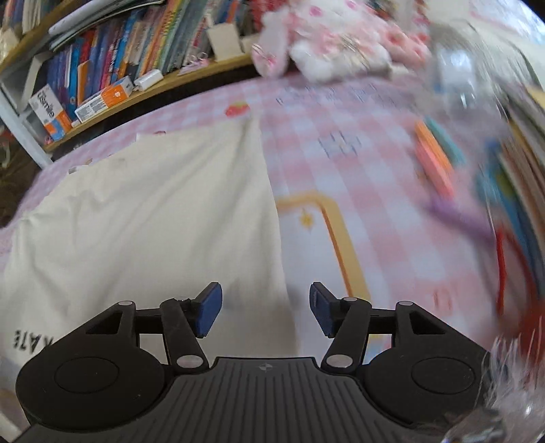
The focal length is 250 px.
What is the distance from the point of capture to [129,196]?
11.35 inches

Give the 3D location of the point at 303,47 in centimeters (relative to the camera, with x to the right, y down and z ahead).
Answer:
(6.1, -27.3, 31.0)

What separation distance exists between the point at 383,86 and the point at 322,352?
37.5cm

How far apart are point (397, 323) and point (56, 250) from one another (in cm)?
39.7

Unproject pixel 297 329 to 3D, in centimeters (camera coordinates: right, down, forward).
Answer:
(2.4, 7.0, 16.6)

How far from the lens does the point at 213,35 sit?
14.43 inches

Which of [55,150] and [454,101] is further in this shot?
[55,150]

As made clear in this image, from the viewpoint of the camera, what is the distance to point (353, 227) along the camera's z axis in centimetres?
20.0

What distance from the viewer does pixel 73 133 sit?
1.499 ft

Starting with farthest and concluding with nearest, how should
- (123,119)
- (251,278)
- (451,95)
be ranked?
(123,119), (451,95), (251,278)

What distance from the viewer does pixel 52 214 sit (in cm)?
33.2

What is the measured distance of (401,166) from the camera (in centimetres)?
22.5

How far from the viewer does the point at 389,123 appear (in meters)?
0.27

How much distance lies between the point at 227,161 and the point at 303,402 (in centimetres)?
26.5

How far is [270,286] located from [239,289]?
24 millimetres

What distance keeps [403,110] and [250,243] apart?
0.27 metres

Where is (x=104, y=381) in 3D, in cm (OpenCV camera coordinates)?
(-3.7, 3.6, 4.3)

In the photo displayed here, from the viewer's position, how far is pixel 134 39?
0.37 metres

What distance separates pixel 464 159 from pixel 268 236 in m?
0.23

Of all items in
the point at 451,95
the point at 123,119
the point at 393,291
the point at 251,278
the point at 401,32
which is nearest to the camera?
the point at 393,291

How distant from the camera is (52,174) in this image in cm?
43.6

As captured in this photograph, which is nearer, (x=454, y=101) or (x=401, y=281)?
(x=401, y=281)

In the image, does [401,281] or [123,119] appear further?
[123,119]
